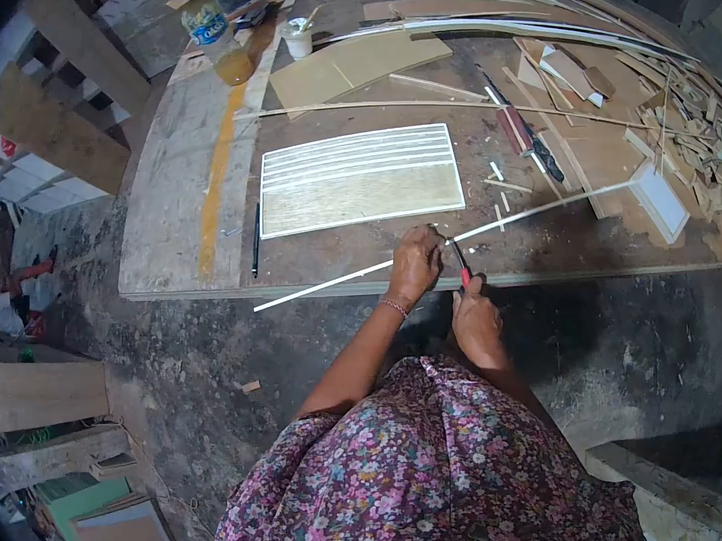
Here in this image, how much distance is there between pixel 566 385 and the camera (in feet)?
3.773

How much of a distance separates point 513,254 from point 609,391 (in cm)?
136.3

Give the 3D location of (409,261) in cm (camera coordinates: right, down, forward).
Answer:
(6.6, -1.2, 41.5)

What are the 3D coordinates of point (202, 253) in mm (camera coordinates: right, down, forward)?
(-336, -38, 590)

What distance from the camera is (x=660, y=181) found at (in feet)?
1.333

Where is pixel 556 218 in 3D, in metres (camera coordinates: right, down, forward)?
(0.335, -0.093, 0.450)

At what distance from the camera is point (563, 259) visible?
0.437 m

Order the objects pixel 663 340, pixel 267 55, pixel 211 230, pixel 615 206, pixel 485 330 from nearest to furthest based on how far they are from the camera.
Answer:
pixel 485 330 < pixel 615 206 < pixel 211 230 < pixel 267 55 < pixel 663 340

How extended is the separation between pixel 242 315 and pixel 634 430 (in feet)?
7.091

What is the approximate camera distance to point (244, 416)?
138.5 cm

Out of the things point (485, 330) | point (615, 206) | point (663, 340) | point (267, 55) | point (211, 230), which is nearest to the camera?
point (485, 330)

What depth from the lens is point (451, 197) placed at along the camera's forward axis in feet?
1.564

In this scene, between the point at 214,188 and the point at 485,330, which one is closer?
the point at 485,330

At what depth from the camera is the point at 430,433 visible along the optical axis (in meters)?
0.244

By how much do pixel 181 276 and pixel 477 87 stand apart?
73.1 centimetres

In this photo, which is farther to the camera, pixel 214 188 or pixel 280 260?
pixel 214 188

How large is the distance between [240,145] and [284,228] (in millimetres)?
290

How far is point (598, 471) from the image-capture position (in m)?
0.842

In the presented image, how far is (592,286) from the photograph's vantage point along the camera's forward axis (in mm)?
1230

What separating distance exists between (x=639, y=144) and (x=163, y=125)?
1231 mm

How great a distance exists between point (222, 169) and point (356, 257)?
1.307ft

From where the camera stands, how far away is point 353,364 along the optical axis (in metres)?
0.368

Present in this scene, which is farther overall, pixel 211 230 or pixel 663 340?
pixel 663 340
